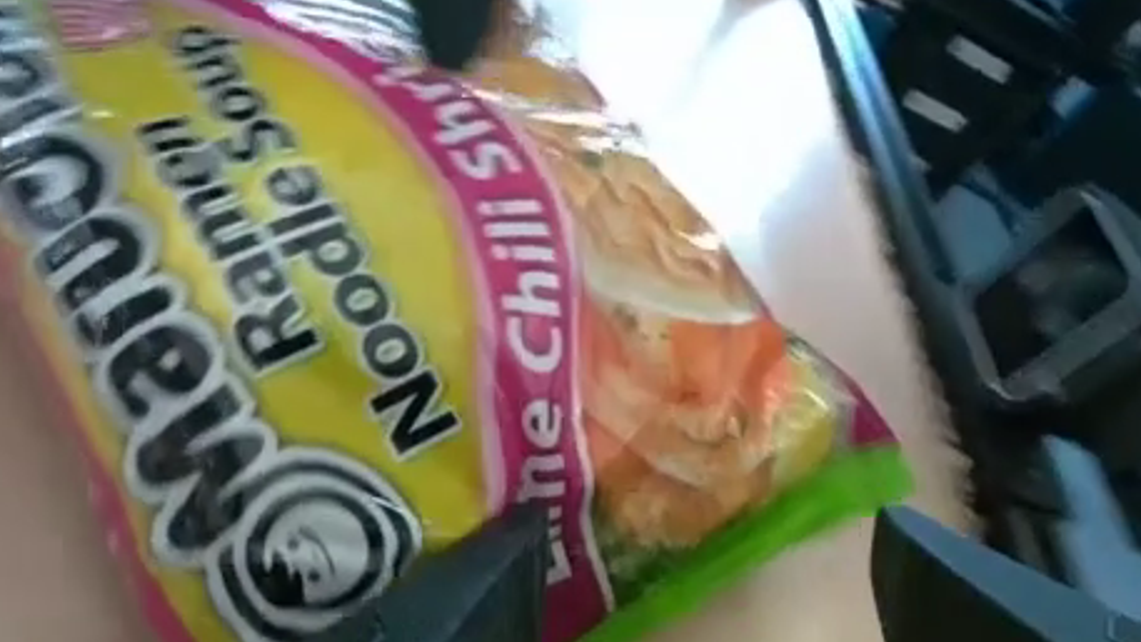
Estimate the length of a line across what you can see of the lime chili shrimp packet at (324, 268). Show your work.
True size ~ 9.0 cm
Opposite edges: (66, 406), (611, 117)
Apparent size = sqrt((611 - 66)**2 + (406 - 117)**2) = 617 px
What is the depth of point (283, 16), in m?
0.120
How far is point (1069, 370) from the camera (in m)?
0.180
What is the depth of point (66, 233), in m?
0.099
